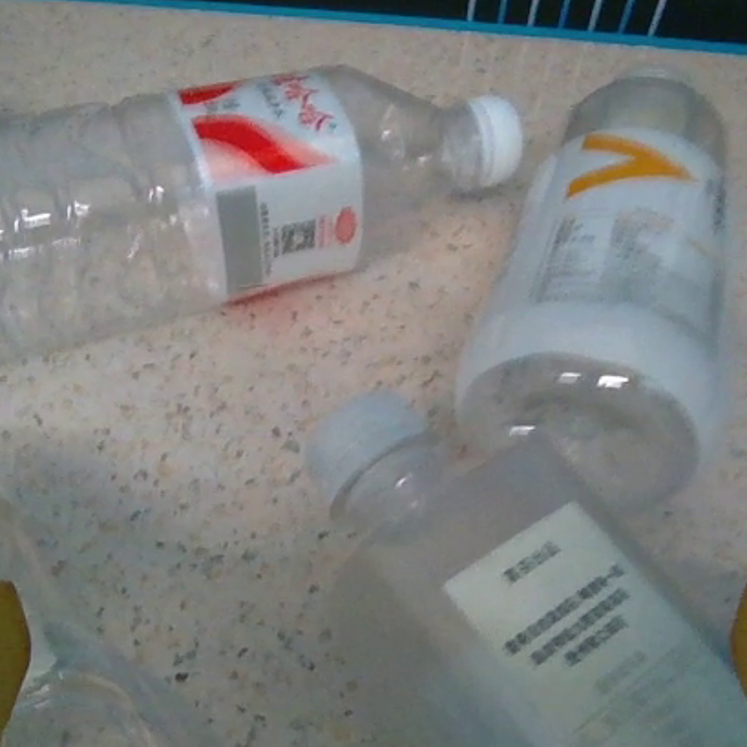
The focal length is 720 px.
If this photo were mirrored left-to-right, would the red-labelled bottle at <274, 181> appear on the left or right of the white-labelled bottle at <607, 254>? Right
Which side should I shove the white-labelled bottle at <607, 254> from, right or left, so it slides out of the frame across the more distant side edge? Right
